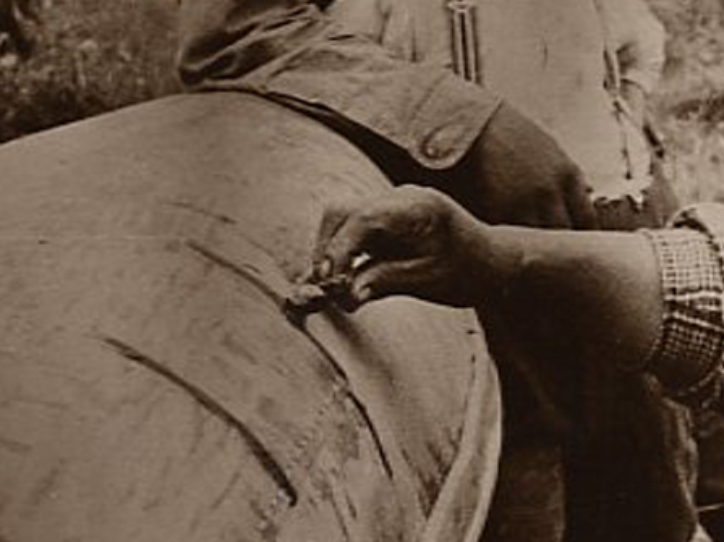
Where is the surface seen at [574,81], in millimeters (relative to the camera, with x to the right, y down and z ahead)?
(212, -190, 2158)

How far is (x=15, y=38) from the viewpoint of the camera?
2265 mm

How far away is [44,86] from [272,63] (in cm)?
25

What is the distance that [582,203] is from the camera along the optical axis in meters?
2.18

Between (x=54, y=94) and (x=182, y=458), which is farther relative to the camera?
(x=54, y=94)

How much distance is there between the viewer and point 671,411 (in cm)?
226

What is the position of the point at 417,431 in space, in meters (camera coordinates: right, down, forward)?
(0.05, 0.16, 2.12)

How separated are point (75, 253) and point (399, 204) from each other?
31 cm

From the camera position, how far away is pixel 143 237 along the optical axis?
209 cm

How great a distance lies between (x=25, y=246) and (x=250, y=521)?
1.26 feet

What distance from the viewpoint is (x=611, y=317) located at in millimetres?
2165

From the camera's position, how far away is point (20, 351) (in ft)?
6.47

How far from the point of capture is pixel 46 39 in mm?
2251

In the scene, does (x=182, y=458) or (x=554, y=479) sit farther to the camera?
(x=554, y=479)

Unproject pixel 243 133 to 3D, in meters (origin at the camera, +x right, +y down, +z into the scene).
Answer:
(-0.12, -0.14, 2.17)

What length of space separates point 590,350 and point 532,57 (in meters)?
0.31

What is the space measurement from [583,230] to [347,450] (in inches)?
13.8

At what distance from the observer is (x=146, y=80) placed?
2233 mm

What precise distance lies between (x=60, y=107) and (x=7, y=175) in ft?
0.35

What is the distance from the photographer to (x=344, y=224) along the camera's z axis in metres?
2.10
